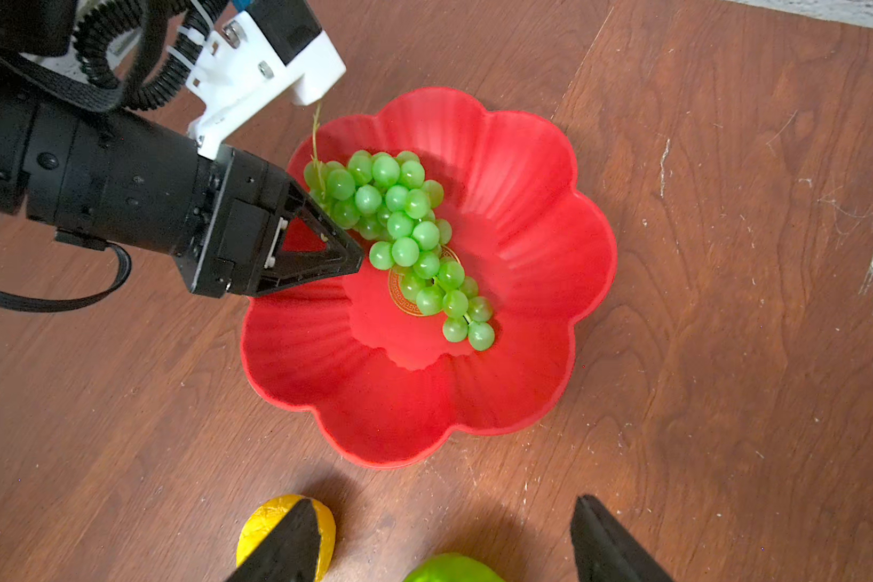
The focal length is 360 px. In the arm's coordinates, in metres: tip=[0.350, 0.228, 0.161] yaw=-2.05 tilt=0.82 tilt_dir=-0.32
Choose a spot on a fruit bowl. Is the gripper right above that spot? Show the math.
Fruit bowl: pixel (339, 356)
Spot straight below the gripper: (480, 474)
Error right in the image ≈ -0.100 m
Error up in the image ≈ 0.076 m
Image right, in the arm's axes = (cos(yaw), sin(yaw)) = (cos(-2.05), sin(-2.05)) = (-0.461, -0.887)
Image up, in the arm's axes = (-sin(yaw), cos(yaw)) = (0.887, -0.461)
Move = error right · image right + error up · image up = -0.100 · (-0.461, -0.887) + 0.076 · (0.887, -0.461) = (0.114, 0.054) m
Goal = tip + move = (0.350, 0.228) + (0.114, 0.054) = (0.464, 0.282) m
Length of the move = √(0.114² + 0.054²) = 0.126 m
Lined up (within 0.02 m)? 0.126 ≥ 0.02, so no
